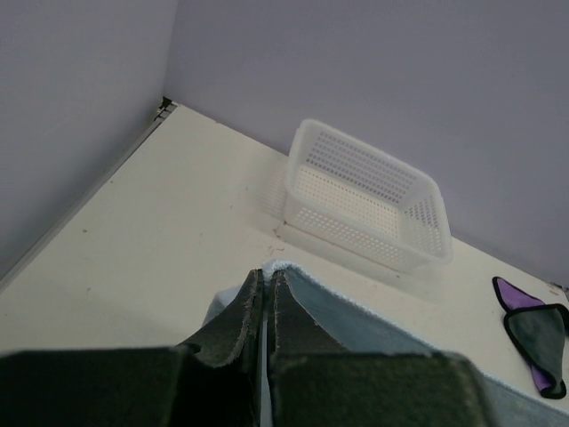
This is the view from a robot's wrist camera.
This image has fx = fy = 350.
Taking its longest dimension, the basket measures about 35.0 cm.
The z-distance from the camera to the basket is 80.7 cm.
